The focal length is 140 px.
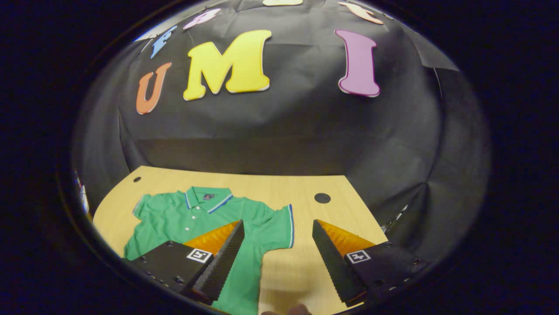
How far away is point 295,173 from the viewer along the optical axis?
0.542m

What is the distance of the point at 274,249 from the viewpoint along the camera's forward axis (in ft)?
0.835

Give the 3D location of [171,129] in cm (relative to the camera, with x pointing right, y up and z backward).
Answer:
(-45.2, 14.9, -43.8)

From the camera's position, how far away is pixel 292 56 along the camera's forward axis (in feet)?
1.060

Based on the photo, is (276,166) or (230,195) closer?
(230,195)

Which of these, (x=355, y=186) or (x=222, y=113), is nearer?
(x=222, y=113)

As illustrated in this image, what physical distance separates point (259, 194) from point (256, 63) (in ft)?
1.595

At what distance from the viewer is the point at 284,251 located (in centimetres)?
24.8

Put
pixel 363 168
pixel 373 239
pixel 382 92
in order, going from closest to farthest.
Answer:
pixel 373 239 < pixel 382 92 < pixel 363 168

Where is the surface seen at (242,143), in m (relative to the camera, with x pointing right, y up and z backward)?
(-0.132, 0.069, -0.469)

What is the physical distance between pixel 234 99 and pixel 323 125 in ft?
1.012

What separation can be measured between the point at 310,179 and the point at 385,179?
1.065ft

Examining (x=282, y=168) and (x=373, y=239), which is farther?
(x=282, y=168)

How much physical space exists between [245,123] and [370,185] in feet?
1.835

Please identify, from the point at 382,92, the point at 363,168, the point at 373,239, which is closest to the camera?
the point at 373,239

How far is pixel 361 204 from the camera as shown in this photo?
382mm

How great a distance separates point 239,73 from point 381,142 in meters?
0.581

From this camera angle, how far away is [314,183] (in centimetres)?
49.9

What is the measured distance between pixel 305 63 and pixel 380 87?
280 mm

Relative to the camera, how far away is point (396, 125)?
1.262ft

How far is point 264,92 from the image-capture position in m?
0.385

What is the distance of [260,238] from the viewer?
0.282m

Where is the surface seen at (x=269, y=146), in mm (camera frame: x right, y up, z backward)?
(-36, 56, -477)
